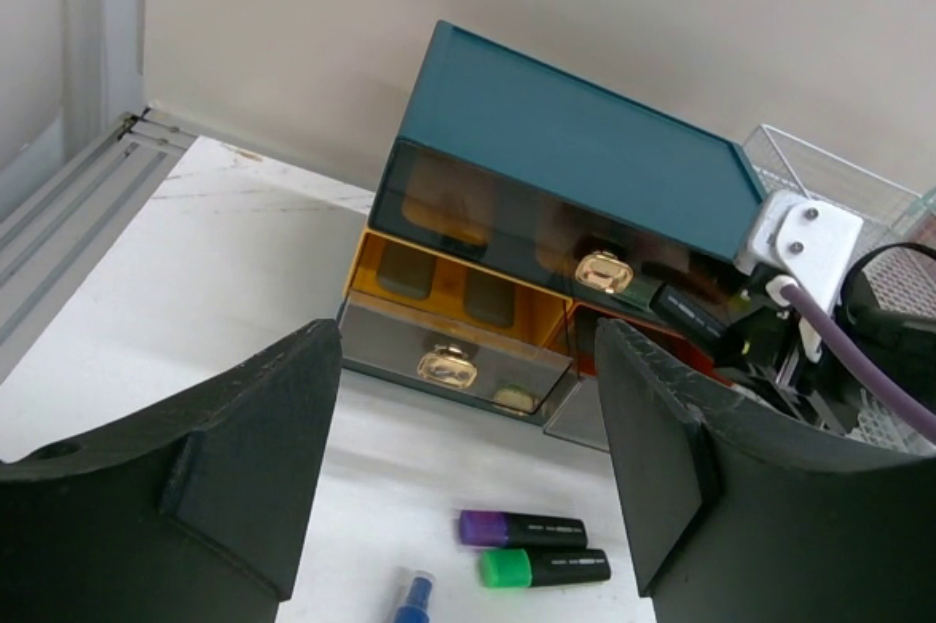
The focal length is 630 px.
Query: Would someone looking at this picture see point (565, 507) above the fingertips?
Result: No.
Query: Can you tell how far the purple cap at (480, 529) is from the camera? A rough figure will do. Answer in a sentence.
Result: The estimated depth of the purple cap at (480, 529) from the camera is 454 mm.
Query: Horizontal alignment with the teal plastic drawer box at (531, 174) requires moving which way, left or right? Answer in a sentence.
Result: The lateral correction needed for the teal plastic drawer box at (531, 174) is to the right.
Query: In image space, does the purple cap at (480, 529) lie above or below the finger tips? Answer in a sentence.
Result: In the photo, the purple cap at (480, 529) is below the finger tips.
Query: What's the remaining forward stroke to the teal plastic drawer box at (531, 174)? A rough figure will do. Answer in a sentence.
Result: Only counting the approach direction, the teal plastic drawer box at (531, 174) is forward of the fingertip plane by 228 mm.
